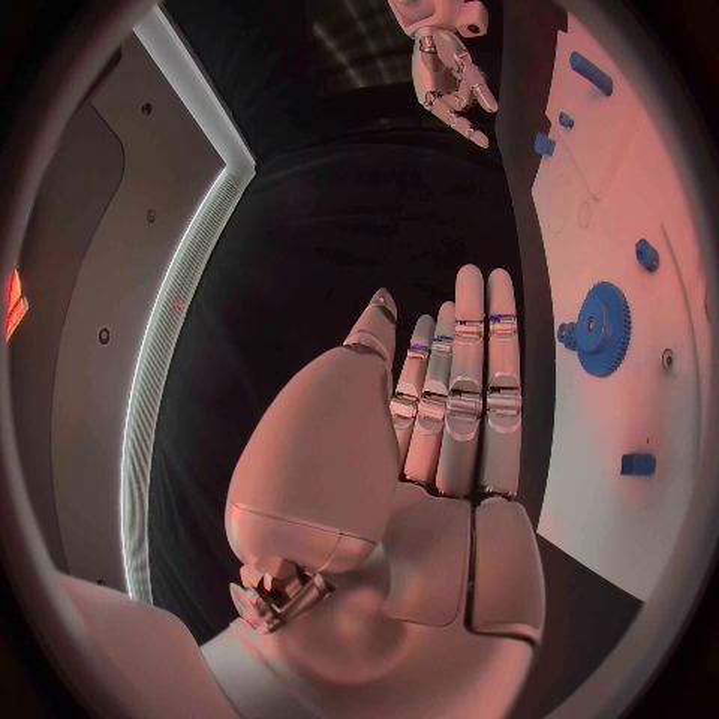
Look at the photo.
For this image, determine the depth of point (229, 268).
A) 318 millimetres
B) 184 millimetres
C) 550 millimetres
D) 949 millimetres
D) 949 millimetres
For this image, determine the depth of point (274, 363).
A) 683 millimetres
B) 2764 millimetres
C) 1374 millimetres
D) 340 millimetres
A) 683 millimetres
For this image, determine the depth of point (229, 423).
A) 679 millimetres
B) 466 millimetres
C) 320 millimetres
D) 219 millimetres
A) 679 millimetres
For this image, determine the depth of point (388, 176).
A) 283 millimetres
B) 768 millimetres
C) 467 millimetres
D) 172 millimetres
B) 768 millimetres
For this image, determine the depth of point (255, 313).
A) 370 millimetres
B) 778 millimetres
B) 778 millimetres
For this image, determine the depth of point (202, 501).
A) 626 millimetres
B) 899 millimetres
A) 626 millimetres
